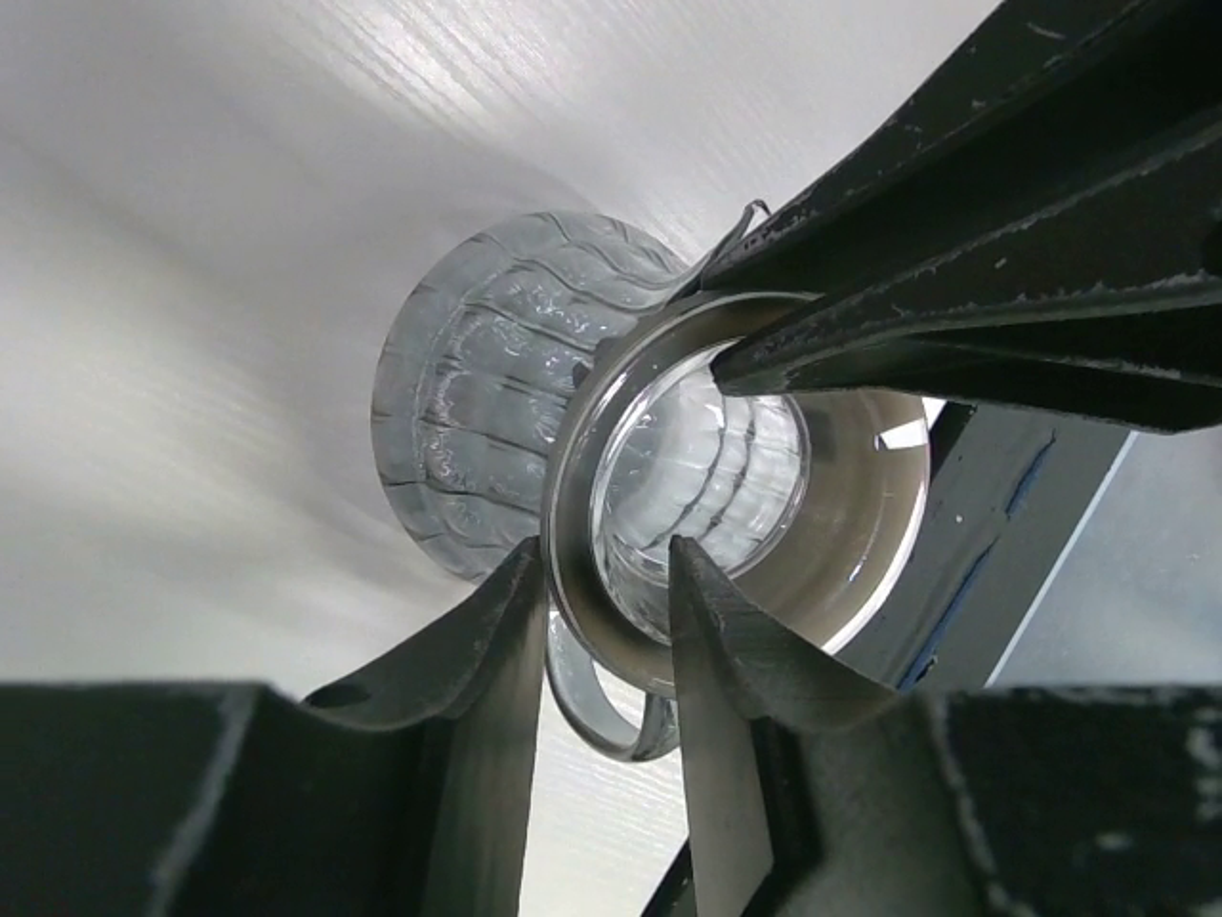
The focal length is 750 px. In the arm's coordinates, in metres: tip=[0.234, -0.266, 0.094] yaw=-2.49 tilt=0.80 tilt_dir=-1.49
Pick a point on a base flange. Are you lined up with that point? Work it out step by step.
Base flange: pixel (569, 505)
Going straight down, the gripper lands at: (608, 553)
Gap right in the picture ≈ -0.013 m
Gap up in the picture ≈ 0.015 m
Picture right, in the arm's axes = (cos(yaw), sin(yaw)) = (cos(-2.49), sin(-2.49)) = (-0.795, -0.606)
Picture up, in the arm's axes = (-sin(yaw), cos(yaw)) = (0.606, -0.795)
Move = gap right × picture right + gap up × picture up = -0.013 × (-0.795, -0.606) + 0.015 × (0.606, -0.795) = (0.019, -0.004) m
Target = tip + move = (0.234, -0.266) + (0.019, -0.004) = (0.253, -0.270) m
Length of the move = √(0.019² + (-0.004)²) = 0.019 m
Lined up (within 0.02 m)? 0.019 < 0.02, so yes
